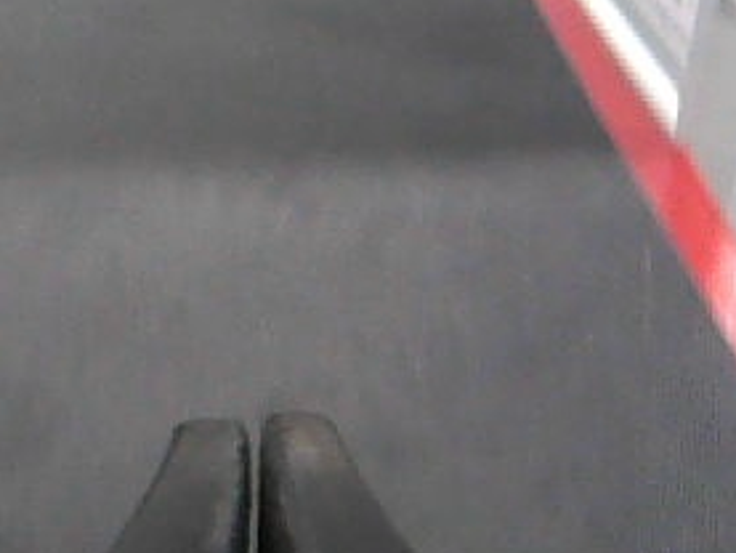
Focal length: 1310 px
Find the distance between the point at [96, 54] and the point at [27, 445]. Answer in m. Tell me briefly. It's about 0.372 metres.
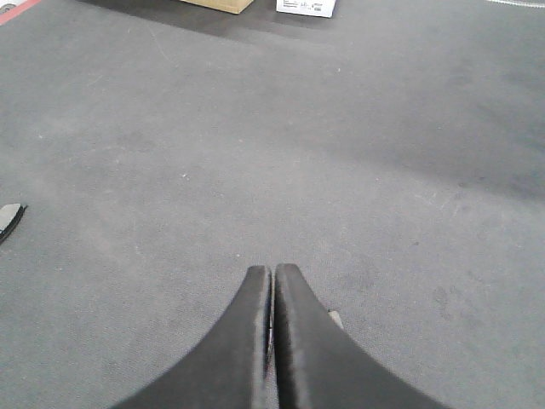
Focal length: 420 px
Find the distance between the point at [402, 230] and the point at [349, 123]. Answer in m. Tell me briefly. It's about 0.245 metres.
